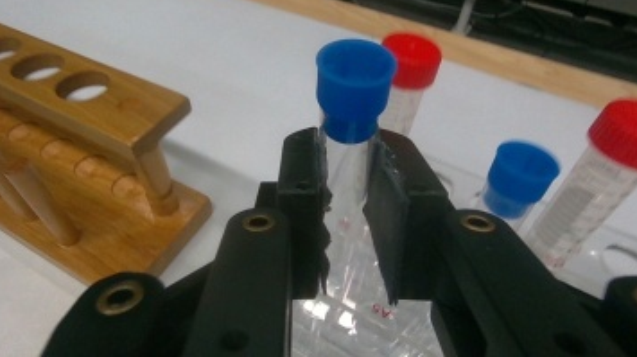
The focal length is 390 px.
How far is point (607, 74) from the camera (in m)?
1.49
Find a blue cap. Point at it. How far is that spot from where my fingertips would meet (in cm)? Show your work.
Where the fingertips would meet: at (337, 164), depth ≈ 11.2 cm
Blue cap: at (356, 61), depth ≈ 6.8 cm
Forward = object depth - fingertip depth = 6.8 - 11.2 = -4.4 cm
Right of the fingertips ≈ 0.0 cm
Down from the fingertips ≈ -2.0 cm
Distance = √(forward² + right² + down²) = √((-4.4)² + 0.0² + (-2.0)²) = 4.8 cm
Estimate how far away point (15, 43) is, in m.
0.20
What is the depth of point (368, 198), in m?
0.09
